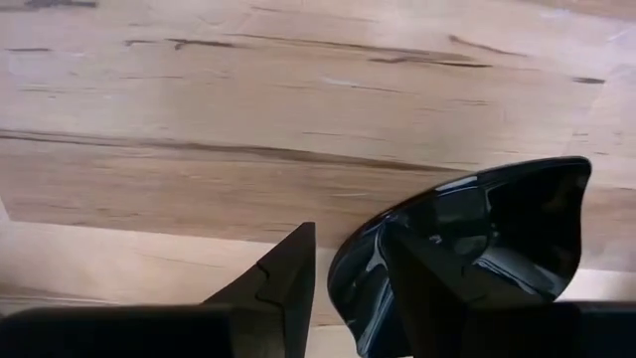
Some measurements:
<question>What distance is the surface at (204, 279) from the camera at (inches)? Digits only.</question>
<answer>5.8</answer>
<question>how much behind the surface at (289, 120) is the glossy black leaf-shaped mini plate @ (497, 234)
In inches, please. Digits only.</question>
<answer>0.8</answer>
<question>Would the surface at (252, 38) be farther from the viewpoint than the surface at (564, 176)?</question>
<answer>No</answer>
<question>Please give distance of the glossy black leaf-shaped mini plate @ (497, 234) from the surface at (494, 158). In inches, please. Digits only.</question>
<answer>1.2</answer>
<question>Which has more distance from the camera: the surface at (481, 108) or the surface at (473, 254)?</question>
<answer>surface at (473, 254)</answer>
